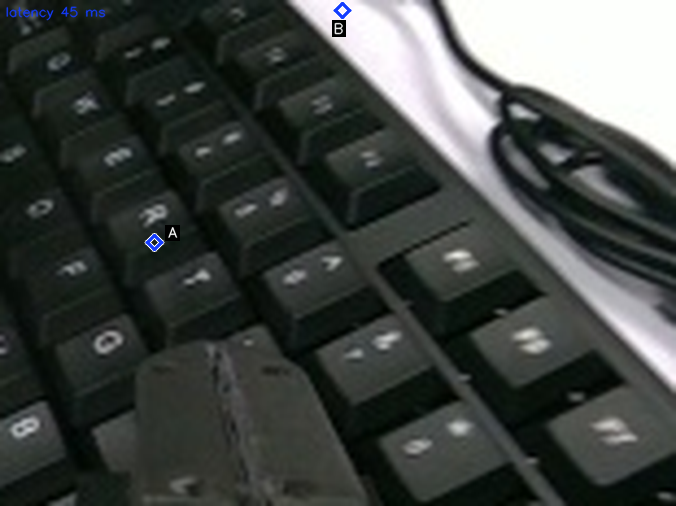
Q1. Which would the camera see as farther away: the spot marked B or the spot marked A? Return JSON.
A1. {"result": "spot marked B"}

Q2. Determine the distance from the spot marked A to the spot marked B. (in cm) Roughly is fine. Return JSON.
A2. {"result_cm": 10}

